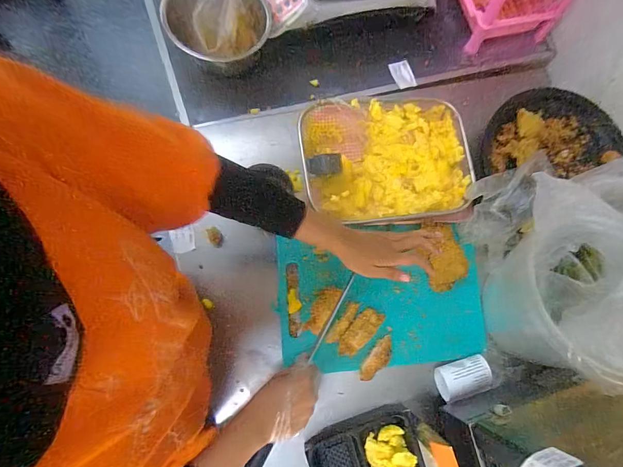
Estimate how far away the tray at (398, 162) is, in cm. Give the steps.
Opposite edges: (303, 162), (471, 162)
True size ~ 29.0 cm
Apparent size = 471 - 303 = 168 px
Focal length ~ 340 px
Distance = focal length * true size / apparent size = 340 * 29.0 / 168 = 58.7 cm
